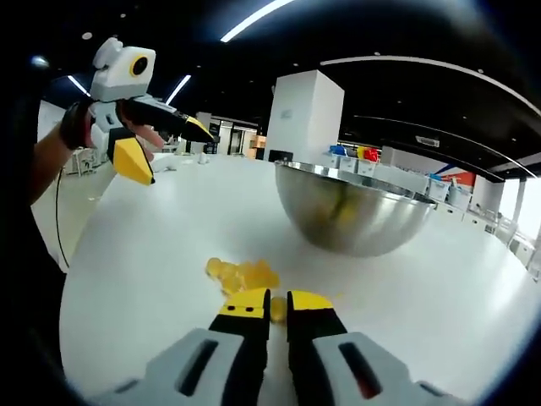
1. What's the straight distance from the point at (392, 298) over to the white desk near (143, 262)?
about 22.9 centimeters
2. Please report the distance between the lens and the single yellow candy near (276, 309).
about 11.0 centimeters
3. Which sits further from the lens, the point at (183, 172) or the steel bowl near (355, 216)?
the point at (183, 172)
